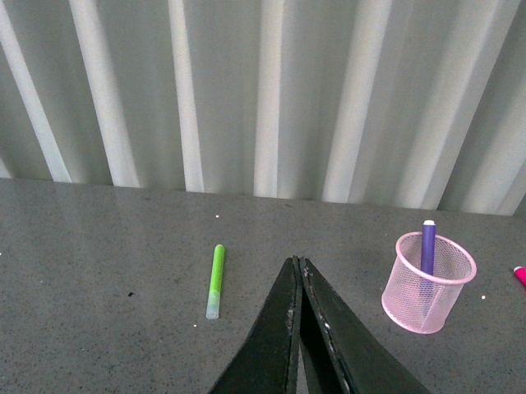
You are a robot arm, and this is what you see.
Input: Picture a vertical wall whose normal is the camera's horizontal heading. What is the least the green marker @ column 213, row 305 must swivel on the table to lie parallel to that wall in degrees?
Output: 88°.
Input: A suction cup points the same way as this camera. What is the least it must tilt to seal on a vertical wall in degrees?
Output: 30°.
